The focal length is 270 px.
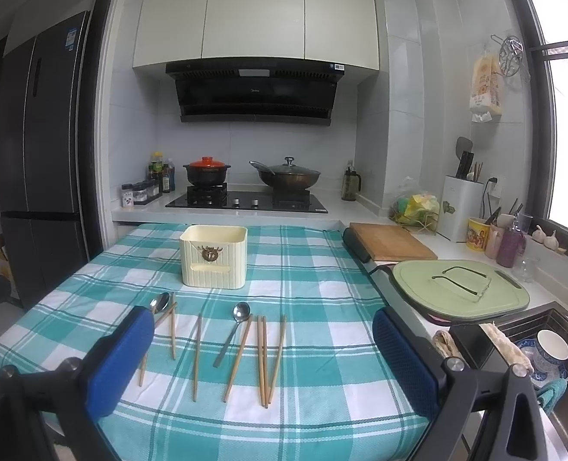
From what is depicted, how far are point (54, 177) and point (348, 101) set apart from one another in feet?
5.545

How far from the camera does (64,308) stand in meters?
0.432

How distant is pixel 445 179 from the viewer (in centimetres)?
93.1

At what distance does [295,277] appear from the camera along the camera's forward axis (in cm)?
70.4

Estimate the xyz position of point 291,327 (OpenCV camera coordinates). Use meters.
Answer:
(0.016, 0.194, 0.504)

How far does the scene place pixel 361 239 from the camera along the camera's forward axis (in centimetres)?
80.7

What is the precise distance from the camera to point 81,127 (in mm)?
829

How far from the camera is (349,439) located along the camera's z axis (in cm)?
26.3

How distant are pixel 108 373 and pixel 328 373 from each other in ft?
1.296

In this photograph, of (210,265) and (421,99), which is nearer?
(210,265)

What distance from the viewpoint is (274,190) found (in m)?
1.298

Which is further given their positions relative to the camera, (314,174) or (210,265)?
(314,174)

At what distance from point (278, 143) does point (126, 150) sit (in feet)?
2.837

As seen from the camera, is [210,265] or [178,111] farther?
[178,111]

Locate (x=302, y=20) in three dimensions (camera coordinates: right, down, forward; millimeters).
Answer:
(113, -1007, 983)

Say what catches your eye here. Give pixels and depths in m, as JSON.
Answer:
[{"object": "cream utensil holder", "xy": [214, 257], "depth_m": 0.595}, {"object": "wooden cutting board", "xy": [390, 246], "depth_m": 0.745}, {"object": "green board", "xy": [461, 289], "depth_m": 0.506}, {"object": "teal checked cloth", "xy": [310, 271], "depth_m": 0.748}]

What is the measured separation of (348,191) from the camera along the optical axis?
1498mm

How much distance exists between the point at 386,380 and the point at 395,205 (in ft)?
2.820
